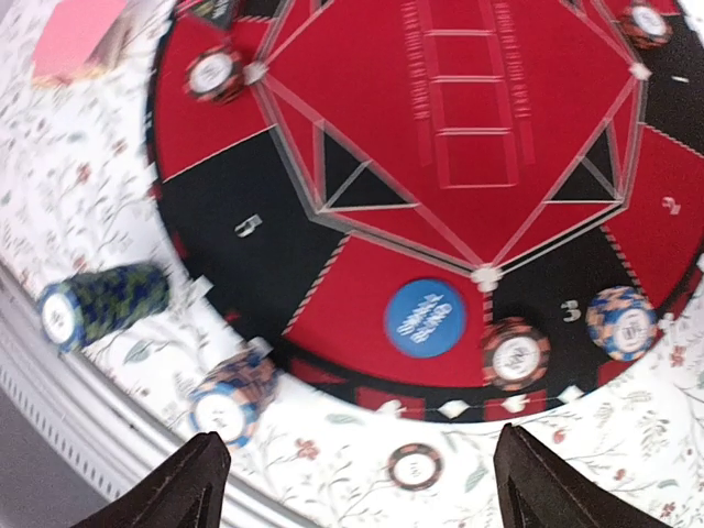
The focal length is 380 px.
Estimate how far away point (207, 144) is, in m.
0.24
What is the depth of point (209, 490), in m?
0.08
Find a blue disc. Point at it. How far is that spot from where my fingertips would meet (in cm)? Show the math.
Where the fingertips would meet: at (359, 453), depth ≈ 9.3 cm
Blue disc: at (426, 316), depth ≈ 22.3 cm
Forward = object depth - fingertip depth = 22.3 - 9.3 = 13.0 cm
Right of the fingertips ≈ 4.2 cm
Down from the fingertips ≈ -1.9 cm
Straight-line distance = √(forward² + right² + down²) = √(13.0² + 4.2² + (-1.9)²) = 13.8 cm
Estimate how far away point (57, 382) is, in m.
0.27
